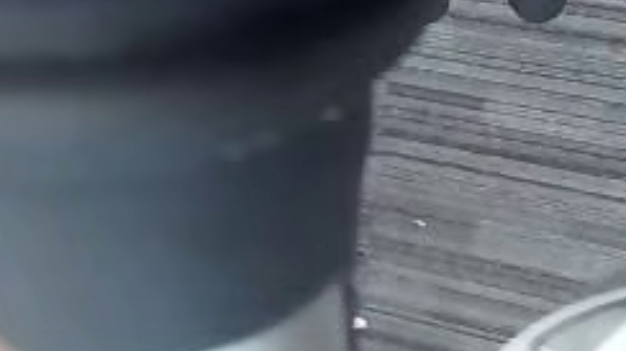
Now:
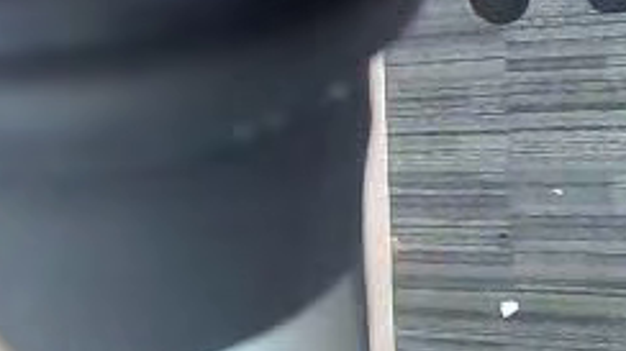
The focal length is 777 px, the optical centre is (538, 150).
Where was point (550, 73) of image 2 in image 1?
[429, 104]
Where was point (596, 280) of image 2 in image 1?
[444, 313]
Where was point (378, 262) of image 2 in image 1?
hidden
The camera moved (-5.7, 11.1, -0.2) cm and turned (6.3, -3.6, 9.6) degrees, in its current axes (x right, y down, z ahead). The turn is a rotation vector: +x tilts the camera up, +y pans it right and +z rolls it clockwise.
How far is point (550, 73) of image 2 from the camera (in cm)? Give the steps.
Match in image 1: (429, 104)
Lens distortion: small
Without the rotation = (429, 104) rotated by (-6.3, 3.6, -9.6) degrees = (479, 204)
Disparity in y = 204 - 73 = 131 px
Pixels from centre = 204 - 150 = 54 px
Depth = (focal length * move down - pixels from centre * move ahead) / disparity = (777 * 11.1 - 54 * (-0.2)) / 131 = (8624.7 - (-10.8)) / 131 = 8635.5 / 131 = 65.9 cm
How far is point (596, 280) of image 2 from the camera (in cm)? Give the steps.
Match in image 1: (444, 313)
Lens distortion: small
Without the rotation = (444, 313) rotated by (-6.3, 3.6, -9.6) degrees = (527, 413)
Disparity in y = 413 - 280 = 133 px
Pixels from centre = 413 - 150 = 263 px
Depth = (focal length * move down - pixels from centre * move ahead) / disparity = (777 * 11.1 - 263 * (-0.2)) / 133 = (8624.7 - (-52.6)) / 133 = 8677.3 / 133 = 65.2 cm
